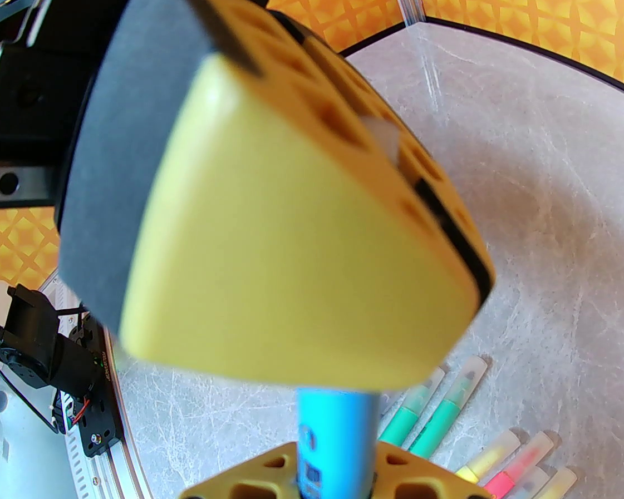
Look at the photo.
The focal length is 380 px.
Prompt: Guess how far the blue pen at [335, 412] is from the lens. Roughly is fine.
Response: Approximately 5 cm.

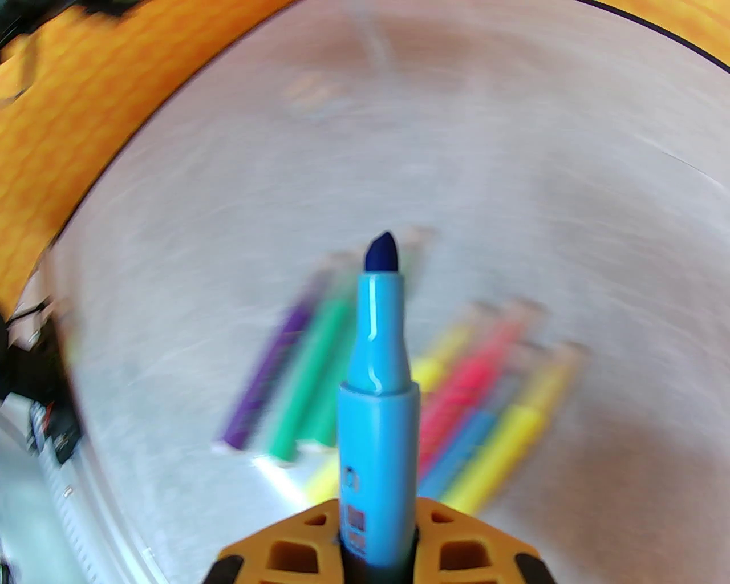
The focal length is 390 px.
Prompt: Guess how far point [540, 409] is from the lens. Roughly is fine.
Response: Approximately 17 cm.

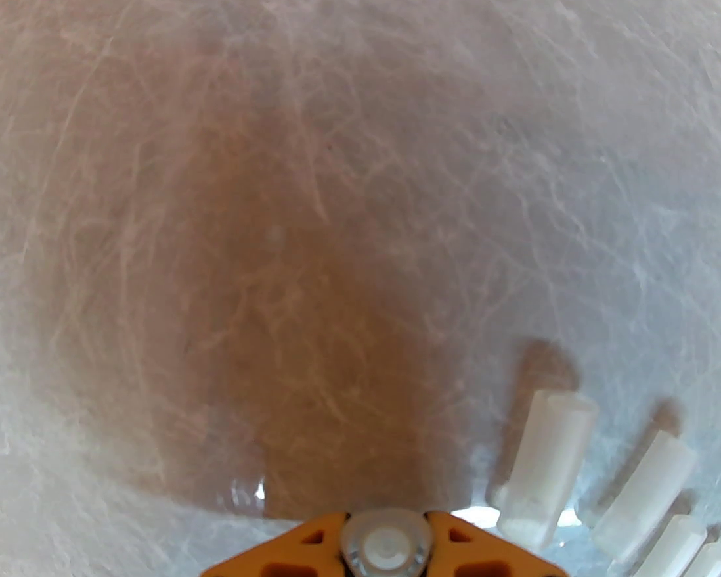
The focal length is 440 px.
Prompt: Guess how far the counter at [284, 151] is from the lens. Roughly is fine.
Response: Approximately 8 cm.

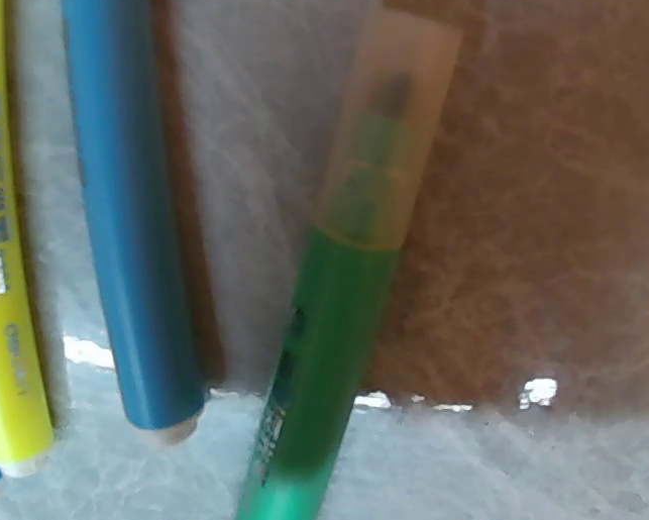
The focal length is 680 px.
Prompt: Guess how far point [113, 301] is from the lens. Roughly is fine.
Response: Approximately 11 cm.

